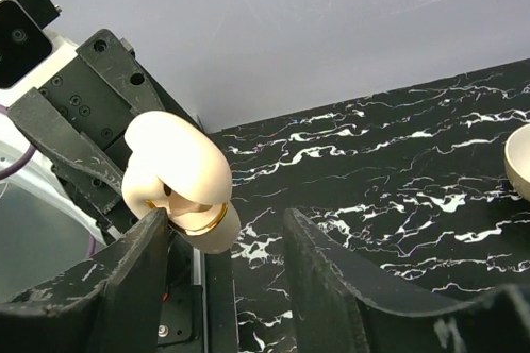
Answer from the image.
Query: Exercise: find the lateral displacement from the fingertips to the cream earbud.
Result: I'd say 0.015 m left.
